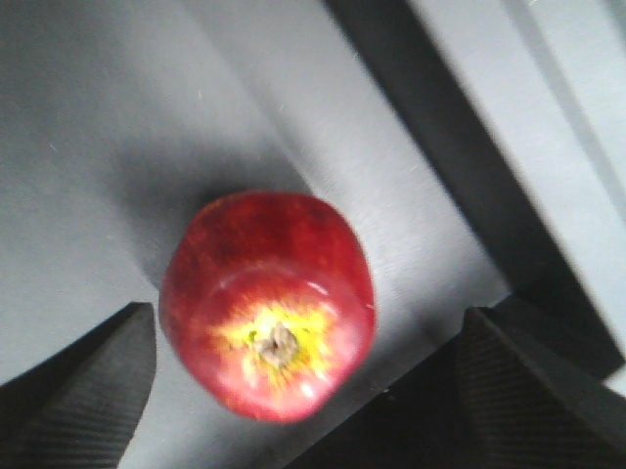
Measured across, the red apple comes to 7.3 centimeters.
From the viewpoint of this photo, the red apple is 13.8 centimeters away.
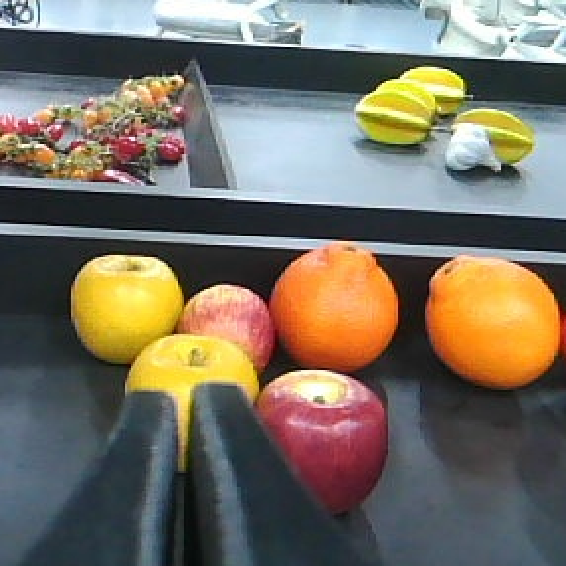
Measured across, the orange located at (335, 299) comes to 9.2 centimeters.
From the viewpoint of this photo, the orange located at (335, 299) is 69.2 centimeters away.
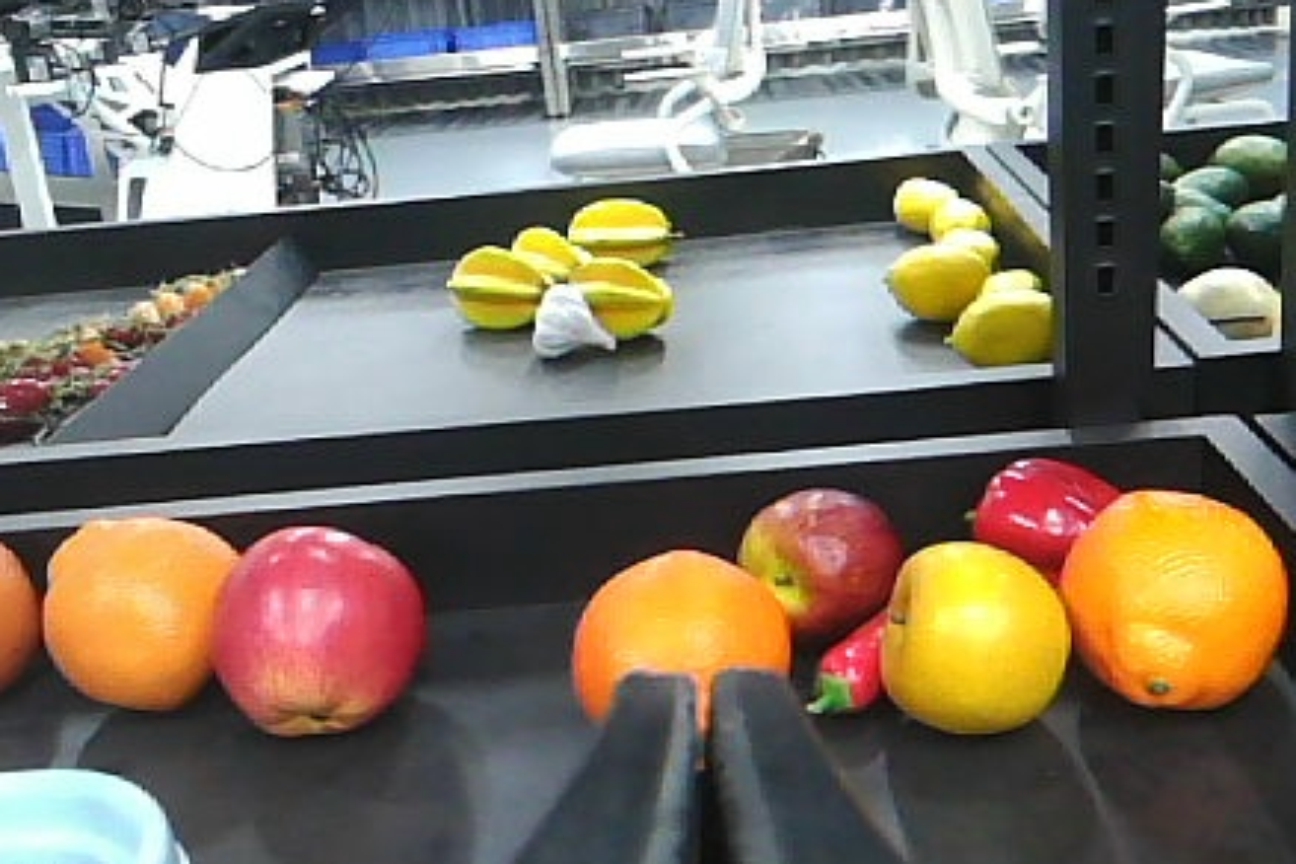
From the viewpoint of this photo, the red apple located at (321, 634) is 65.6 centimeters away.
